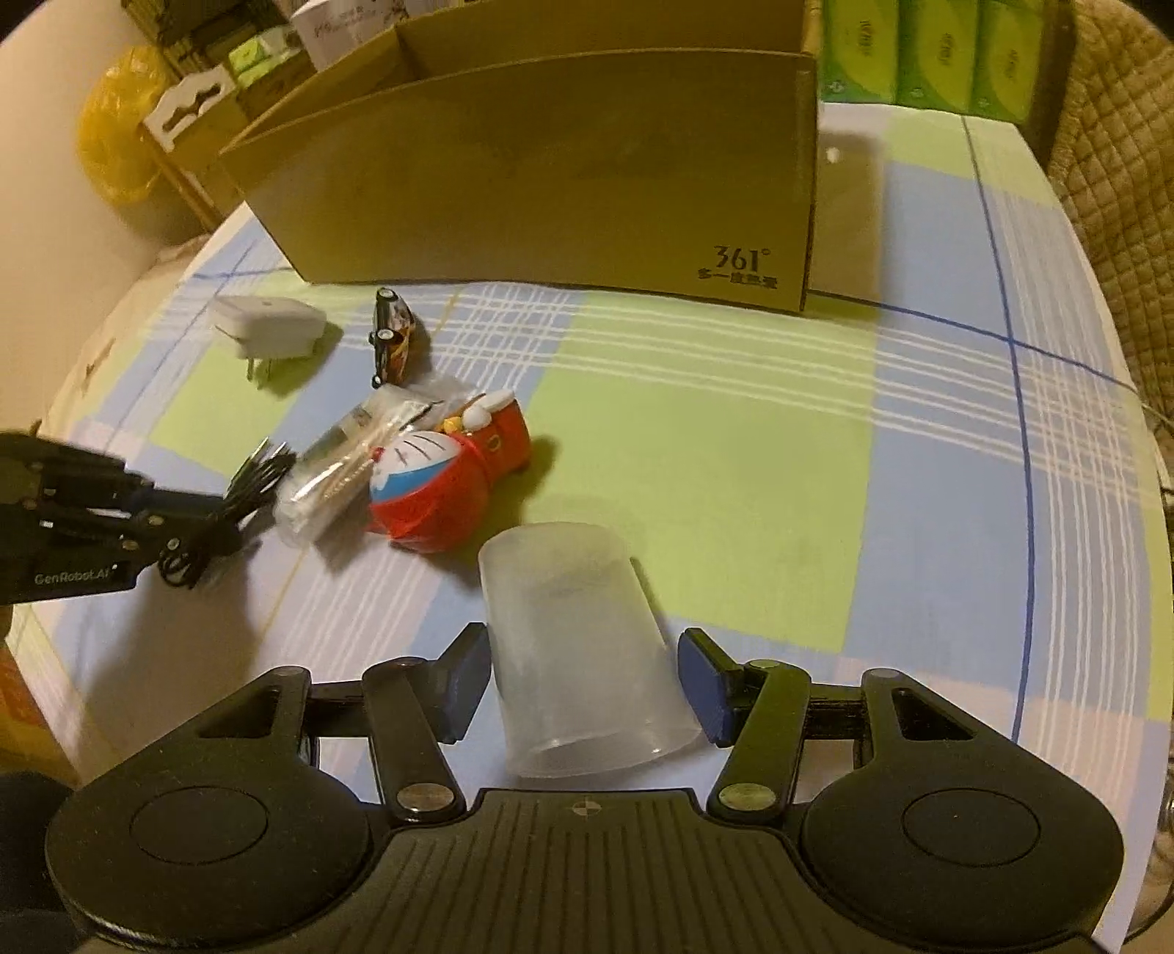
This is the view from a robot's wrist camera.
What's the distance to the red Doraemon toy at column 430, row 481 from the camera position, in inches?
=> The range from the camera to the red Doraemon toy at column 430, row 481 is 7.0 inches.
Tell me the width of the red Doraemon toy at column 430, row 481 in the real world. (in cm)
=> From the image, the width of the red Doraemon toy at column 430, row 481 is estimated at 3.7 centimeters.
